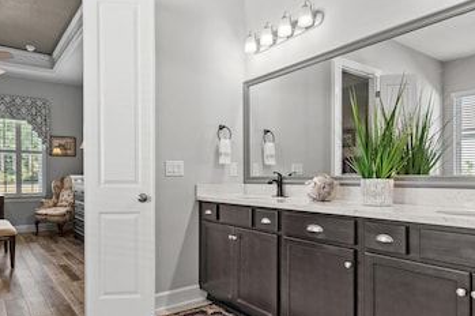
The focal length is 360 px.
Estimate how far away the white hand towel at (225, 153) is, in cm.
300.6
